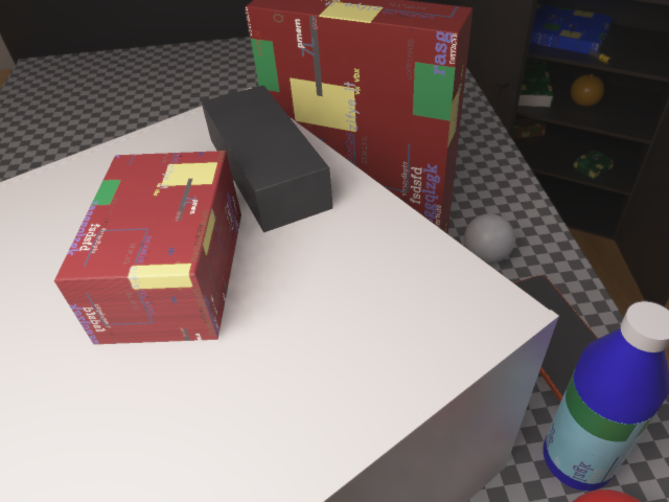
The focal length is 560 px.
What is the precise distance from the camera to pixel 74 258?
306mm

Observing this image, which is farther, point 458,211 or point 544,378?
point 458,211

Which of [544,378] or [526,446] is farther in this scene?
[544,378]

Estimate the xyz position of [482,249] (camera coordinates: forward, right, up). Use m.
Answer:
(0.608, 0.163, 0.002)

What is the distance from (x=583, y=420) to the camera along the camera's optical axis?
396mm

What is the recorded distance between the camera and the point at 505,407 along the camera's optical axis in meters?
0.366

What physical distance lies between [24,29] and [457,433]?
43.28 inches

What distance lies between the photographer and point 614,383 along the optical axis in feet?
1.184

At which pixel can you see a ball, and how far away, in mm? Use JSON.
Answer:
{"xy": [489, 237], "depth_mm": 602}

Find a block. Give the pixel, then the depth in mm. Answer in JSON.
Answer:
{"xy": [269, 158], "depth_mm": 394}

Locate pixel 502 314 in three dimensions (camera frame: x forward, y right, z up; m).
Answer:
(0.332, 0.101, -0.038)

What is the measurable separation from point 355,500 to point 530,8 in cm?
107.7

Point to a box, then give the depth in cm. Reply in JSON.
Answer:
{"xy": [372, 86], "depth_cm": 50.6}

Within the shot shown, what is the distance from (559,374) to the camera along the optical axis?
1.712 feet

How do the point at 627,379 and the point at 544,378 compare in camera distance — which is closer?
the point at 627,379

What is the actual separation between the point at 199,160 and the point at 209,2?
0.819 metres

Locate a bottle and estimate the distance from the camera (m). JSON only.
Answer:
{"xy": [610, 398], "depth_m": 0.364}

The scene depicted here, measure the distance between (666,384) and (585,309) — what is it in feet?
0.755

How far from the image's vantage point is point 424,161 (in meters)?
0.539

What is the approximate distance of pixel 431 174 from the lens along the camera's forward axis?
0.547 metres

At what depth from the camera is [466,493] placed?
1.428 feet
